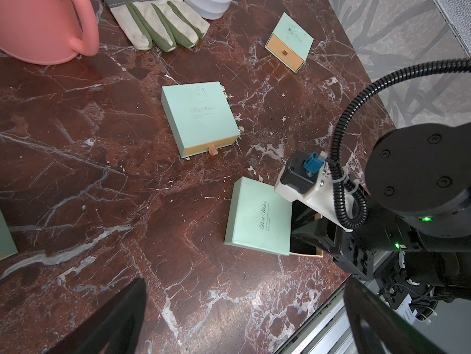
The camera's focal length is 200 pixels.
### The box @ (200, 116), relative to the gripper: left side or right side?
left

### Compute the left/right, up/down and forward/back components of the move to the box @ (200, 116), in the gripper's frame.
Left by 66 mm, then up by 30 mm, then forward by 237 mm.

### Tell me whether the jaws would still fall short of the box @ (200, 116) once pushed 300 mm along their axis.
No.

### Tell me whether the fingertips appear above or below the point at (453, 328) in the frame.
Above.

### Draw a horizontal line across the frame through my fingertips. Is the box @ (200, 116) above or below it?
Above.

